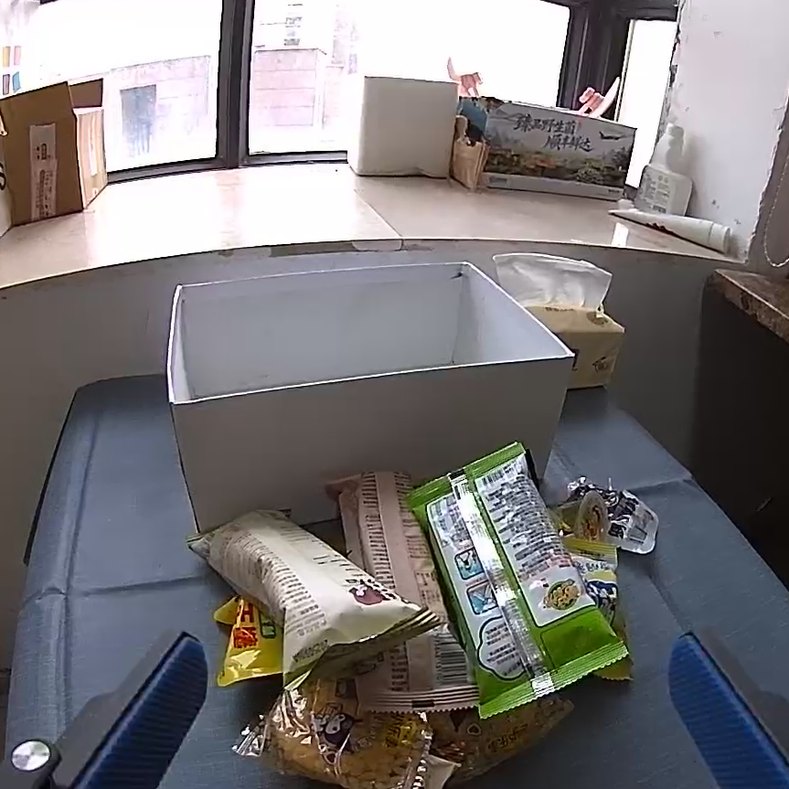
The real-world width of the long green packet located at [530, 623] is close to 6.9 cm.
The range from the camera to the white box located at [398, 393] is 36.9 cm.
